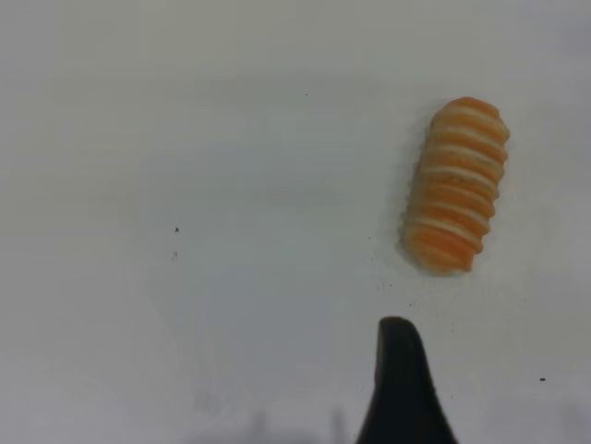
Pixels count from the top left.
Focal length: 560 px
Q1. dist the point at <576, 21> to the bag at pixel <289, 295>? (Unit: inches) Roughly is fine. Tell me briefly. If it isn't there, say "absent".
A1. absent

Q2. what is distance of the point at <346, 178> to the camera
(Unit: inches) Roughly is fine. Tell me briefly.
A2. Looks like 18 in.

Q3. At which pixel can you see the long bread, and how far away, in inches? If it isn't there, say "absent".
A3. <454, 184>, 17 in

